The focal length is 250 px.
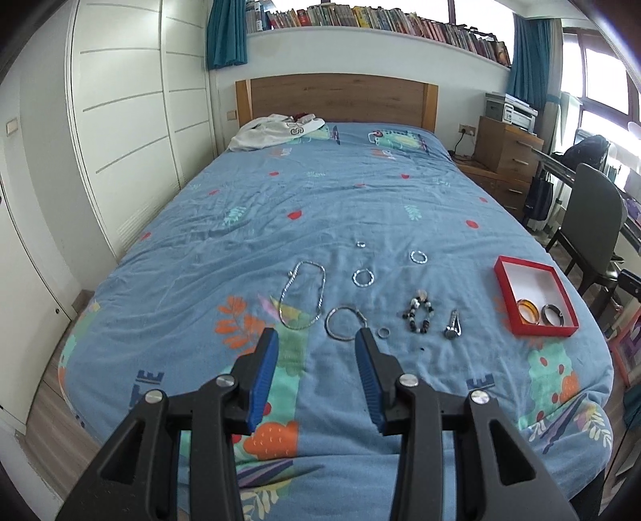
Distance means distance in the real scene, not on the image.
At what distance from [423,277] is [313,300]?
22.9cm

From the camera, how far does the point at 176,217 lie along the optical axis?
72.2 cm

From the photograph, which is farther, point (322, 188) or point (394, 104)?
point (394, 104)

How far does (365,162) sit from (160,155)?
1.15 meters

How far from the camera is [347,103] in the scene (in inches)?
60.28

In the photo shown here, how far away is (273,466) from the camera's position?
0.23 metres

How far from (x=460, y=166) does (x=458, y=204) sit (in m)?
1.03

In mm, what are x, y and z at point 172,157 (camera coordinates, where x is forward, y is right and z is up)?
(1227, -900, 700)

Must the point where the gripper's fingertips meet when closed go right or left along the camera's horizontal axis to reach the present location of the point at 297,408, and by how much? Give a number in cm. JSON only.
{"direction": "left", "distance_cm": 2.7}

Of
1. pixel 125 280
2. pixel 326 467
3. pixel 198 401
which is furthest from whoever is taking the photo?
pixel 125 280

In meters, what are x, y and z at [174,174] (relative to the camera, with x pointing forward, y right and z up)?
(1.280, -0.902, 0.599)

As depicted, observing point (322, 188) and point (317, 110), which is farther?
point (317, 110)

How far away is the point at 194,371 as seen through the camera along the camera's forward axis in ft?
1.11

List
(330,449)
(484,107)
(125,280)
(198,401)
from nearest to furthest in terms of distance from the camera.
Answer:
(198,401), (330,449), (125,280), (484,107)

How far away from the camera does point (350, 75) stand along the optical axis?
139.2 cm

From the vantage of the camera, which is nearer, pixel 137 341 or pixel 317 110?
pixel 137 341

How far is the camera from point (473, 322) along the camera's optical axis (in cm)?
38.2

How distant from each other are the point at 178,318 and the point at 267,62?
1.94 m

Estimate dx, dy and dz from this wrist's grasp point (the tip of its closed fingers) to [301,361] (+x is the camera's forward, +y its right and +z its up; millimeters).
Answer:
(227, -24, -105)

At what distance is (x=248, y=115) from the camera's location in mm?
1616

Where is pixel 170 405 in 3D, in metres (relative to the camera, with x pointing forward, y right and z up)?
(0.065, -0.051, -0.047)

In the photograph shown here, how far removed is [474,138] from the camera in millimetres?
1607

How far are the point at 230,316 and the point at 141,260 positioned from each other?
0.39m

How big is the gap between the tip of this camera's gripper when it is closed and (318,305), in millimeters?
306

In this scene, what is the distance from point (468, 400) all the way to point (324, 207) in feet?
2.19

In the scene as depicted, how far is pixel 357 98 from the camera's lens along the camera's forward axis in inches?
59.09

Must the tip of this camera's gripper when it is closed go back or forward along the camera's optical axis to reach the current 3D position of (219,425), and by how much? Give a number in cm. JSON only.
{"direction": "back", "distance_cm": 7.4}
